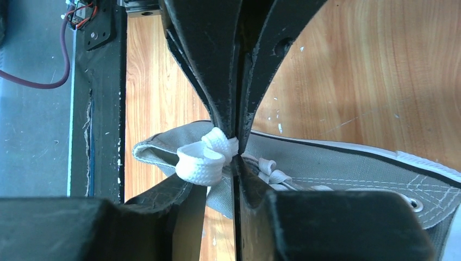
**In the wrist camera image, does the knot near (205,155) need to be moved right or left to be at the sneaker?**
right

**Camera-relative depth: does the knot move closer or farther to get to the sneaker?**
farther

